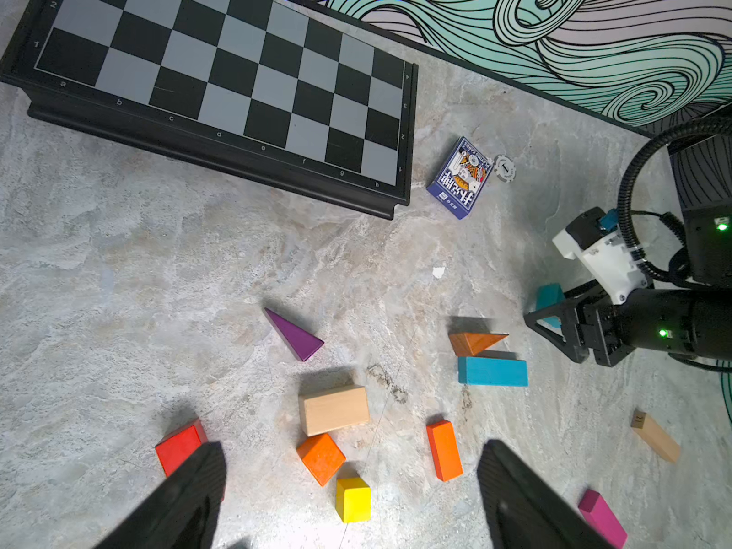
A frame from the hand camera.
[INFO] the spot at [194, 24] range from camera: 11.3 in
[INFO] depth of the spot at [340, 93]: 13.1 in
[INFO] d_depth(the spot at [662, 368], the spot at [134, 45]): 9.2 in
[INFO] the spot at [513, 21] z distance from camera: 18.2 in
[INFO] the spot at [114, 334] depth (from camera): 9.7 in
